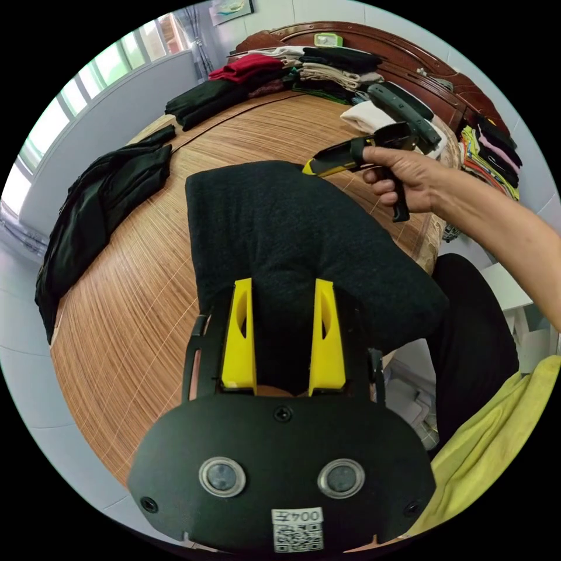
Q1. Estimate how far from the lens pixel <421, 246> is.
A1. About 25.8 centimeters.

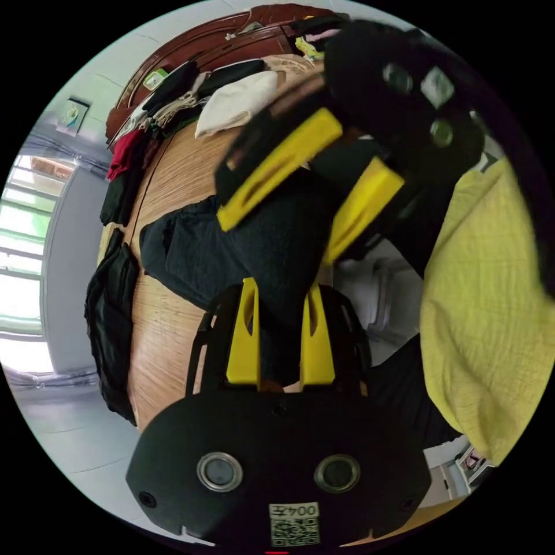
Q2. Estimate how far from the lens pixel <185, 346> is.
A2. About 41.2 centimeters.

